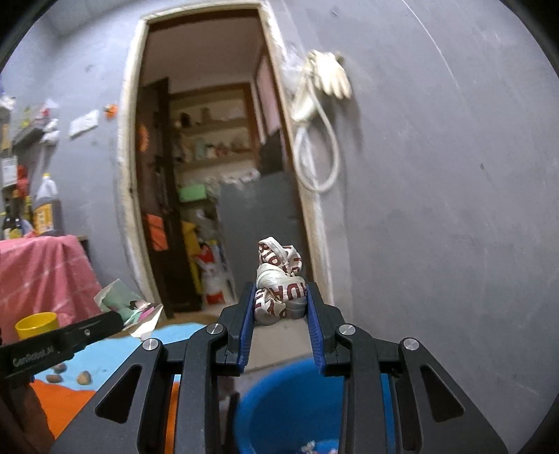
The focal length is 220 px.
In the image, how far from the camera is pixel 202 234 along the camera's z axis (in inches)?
66.82

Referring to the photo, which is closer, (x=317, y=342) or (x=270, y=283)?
(x=317, y=342)

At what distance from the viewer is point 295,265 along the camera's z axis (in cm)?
12.4

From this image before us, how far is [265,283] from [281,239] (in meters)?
1.09

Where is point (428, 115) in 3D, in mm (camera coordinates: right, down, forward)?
(339, -262, 336)

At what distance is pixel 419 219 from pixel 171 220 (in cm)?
152.2

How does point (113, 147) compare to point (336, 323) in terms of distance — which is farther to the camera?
point (113, 147)

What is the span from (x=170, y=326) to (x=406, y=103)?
693mm

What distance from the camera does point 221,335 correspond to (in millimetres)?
75

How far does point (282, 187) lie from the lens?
1183 millimetres

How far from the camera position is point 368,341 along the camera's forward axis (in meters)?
0.07

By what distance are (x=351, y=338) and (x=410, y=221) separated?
0.53 m

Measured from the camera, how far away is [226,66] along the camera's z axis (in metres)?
1.64

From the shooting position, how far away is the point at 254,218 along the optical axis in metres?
1.15

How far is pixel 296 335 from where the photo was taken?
3.453 ft

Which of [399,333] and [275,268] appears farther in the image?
[399,333]

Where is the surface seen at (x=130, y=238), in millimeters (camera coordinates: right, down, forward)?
(-553, 23, 673)
